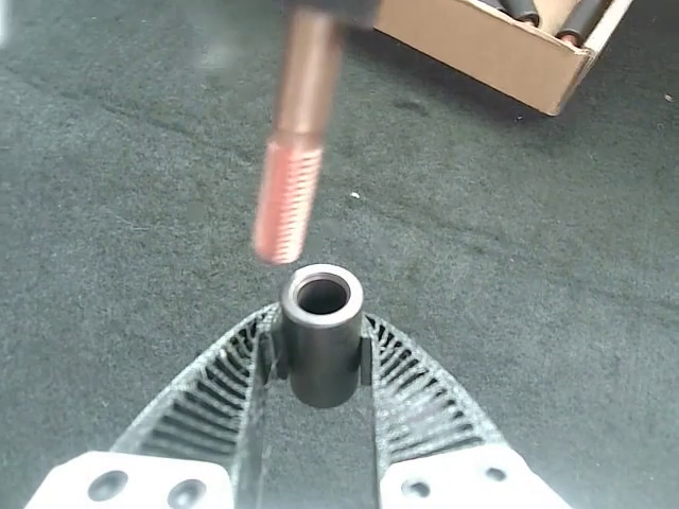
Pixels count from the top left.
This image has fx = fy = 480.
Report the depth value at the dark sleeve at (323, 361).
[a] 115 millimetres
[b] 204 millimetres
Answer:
[a] 115 millimetres
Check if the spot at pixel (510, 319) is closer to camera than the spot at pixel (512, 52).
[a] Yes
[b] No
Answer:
[a] Yes
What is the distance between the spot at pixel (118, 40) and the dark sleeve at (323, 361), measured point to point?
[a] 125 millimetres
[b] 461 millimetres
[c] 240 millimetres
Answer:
[c] 240 millimetres
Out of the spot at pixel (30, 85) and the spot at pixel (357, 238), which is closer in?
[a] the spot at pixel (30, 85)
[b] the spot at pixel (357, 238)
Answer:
[b] the spot at pixel (357, 238)
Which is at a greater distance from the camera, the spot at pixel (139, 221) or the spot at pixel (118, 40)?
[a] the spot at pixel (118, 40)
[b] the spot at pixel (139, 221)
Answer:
[a] the spot at pixel (118, 40)
